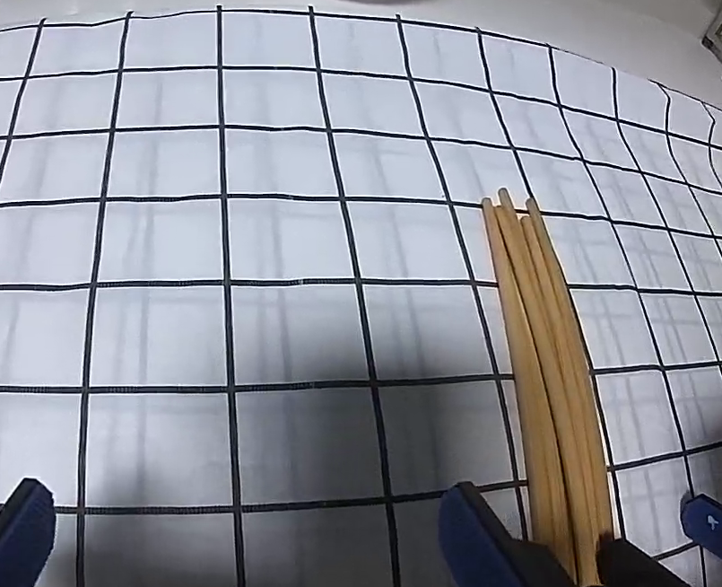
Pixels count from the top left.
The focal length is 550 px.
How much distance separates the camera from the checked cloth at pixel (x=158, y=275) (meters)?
0.183 meters
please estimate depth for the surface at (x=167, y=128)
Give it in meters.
0.217 meters
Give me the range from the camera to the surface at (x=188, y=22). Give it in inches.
9.5 inches
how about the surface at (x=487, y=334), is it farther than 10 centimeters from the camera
yep
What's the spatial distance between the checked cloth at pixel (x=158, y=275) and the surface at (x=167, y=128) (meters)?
0.074 meters
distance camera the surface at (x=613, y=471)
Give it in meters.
0.191 meters
